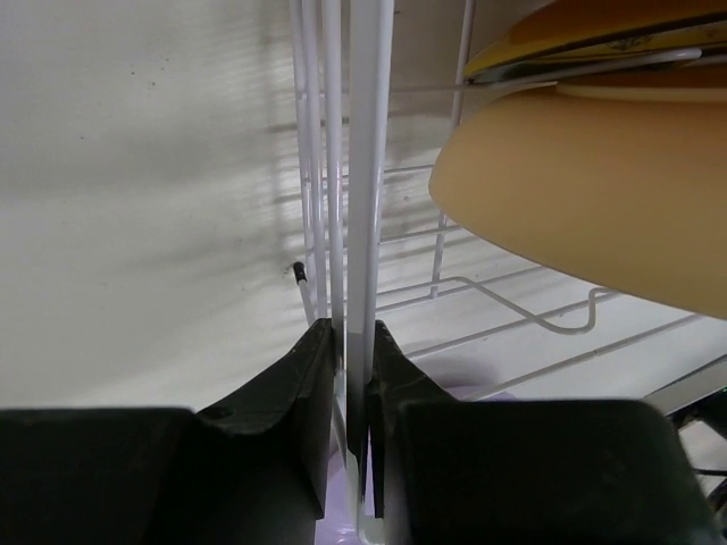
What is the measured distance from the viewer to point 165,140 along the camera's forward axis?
0.515 ft

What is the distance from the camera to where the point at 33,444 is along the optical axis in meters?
0.03

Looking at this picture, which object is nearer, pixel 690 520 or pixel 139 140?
pixel 690 520

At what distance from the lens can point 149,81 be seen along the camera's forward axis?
0.14 metres

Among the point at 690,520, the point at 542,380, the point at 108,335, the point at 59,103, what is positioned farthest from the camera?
the point at 542,380

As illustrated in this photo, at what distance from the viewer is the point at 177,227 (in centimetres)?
17.6

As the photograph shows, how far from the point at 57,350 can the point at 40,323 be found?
0.01 meters

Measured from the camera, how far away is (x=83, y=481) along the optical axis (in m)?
0.03

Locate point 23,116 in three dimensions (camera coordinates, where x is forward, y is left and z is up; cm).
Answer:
(13.7, 10.7, 5.1)

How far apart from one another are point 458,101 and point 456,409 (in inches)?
7.41

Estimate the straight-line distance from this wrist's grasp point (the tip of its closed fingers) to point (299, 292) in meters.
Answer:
0.08

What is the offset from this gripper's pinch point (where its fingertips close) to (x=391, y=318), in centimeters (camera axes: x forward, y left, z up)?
(10.8, -2.0, -0.7)

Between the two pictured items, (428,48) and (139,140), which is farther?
(428,48)

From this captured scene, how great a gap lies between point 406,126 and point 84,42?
11.9 cm

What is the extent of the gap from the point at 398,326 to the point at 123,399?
0.15m

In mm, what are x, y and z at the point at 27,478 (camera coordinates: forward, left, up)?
(31, 24, -14)

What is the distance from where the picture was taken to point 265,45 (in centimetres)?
15.3

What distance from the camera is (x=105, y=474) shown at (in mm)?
31

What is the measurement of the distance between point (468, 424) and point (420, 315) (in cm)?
23.6

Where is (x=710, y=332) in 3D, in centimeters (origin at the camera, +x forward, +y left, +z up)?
(48.3, -37.8, -5.9)

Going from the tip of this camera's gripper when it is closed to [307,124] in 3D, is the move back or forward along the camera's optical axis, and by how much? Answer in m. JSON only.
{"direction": "forward", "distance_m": 0.023}

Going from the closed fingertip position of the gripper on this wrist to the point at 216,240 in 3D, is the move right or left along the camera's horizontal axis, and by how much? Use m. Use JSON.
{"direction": "left", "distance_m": 0.057}

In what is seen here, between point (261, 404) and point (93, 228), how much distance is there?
126 millimetres

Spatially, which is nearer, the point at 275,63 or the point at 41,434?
the point at 41,434

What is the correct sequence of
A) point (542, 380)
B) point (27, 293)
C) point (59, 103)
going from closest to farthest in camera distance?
point (59, 103) → point (27, 293) → point (542, 380)

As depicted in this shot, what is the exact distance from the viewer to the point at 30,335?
175 millimetres

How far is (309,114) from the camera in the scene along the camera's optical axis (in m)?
0.17
